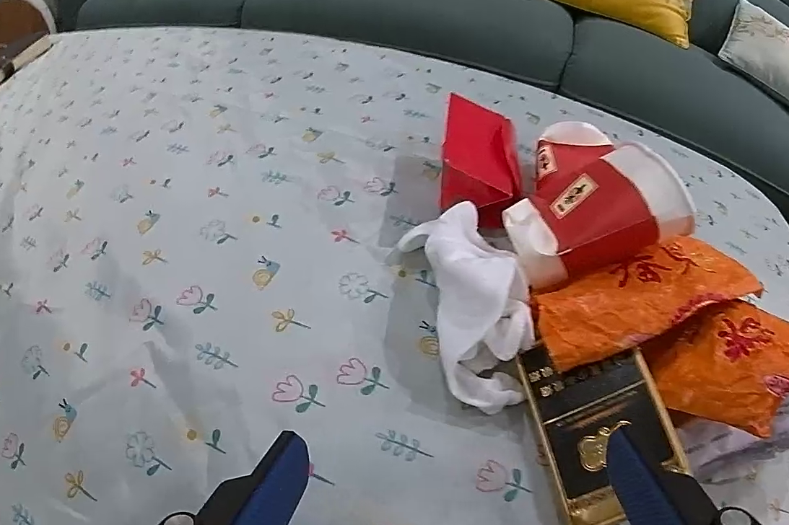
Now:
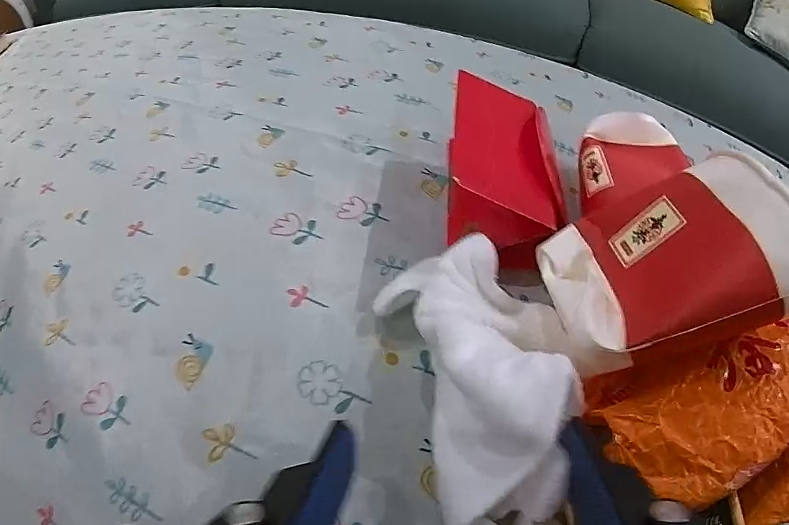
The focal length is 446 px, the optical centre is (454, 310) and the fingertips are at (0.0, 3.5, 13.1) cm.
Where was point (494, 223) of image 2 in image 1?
[473, 194]
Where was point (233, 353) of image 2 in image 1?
[293, 269]
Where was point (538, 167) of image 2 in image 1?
[502, 158]
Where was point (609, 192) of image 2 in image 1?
[553, 175]
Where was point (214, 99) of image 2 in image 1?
[264, 106]
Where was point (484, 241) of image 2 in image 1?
[468, 205]
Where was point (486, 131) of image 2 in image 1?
[467, 134]
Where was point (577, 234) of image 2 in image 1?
[529, 202]
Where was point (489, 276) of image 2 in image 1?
[472, 226]
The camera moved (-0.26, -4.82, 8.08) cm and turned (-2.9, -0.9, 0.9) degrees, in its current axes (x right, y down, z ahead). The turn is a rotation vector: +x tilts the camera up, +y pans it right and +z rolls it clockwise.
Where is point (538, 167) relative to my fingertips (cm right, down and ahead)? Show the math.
Match in image 1: (502, 158)
Lens distortion: too large to triangulate
Estimated depth ≈ 17.6 cm
Right of the camera ≈ 3.5 cm
Down from the camera ≈ -5.9 cm
Offset = (right, down, depth) - fingertips = (3.5, -5.9, 17.6) - (0.0, 3.5, 13.1) = (3.5, -9.4, 4.5) cm
Between the fingers? no
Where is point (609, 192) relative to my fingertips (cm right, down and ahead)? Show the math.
Match in image 1: (553, 175)
Lens distortion: too large to triangulate
Estimated depth ≈ 18.5 cm
Right of the camera ≈ 6.9 cm
Down from the camera ≈ -5.3 cm
Offset = (right, down, depth) - fingertips = (6.9, -5.3, 18.5) - (0.0, 3.5, 13.1) = (6.9, -8.8, 5.4) cm
Between the fingers? no
